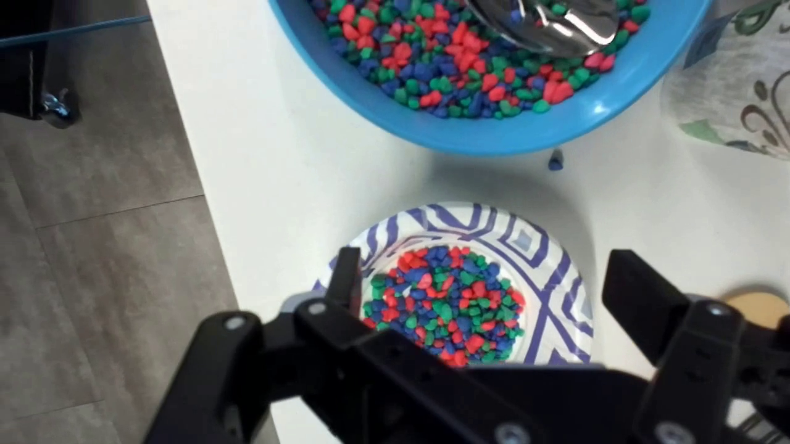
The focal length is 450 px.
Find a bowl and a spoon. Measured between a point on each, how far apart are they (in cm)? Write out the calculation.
Bowl: at (533, 131), depth ≈ 18.3 cm
Spoon: at (574, 34), depth ≈ 18.8 cm
Offset across the image ≈ 4.5 cm
Depth offset = 18.8 − 18.3 = 0.5 cm
Total distance = √(offset across the image² + depth offset²) = √(4.5² + 0.5²) = 4.5 cm
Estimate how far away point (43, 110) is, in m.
0.927
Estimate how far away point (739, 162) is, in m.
0.257
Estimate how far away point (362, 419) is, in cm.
10.0
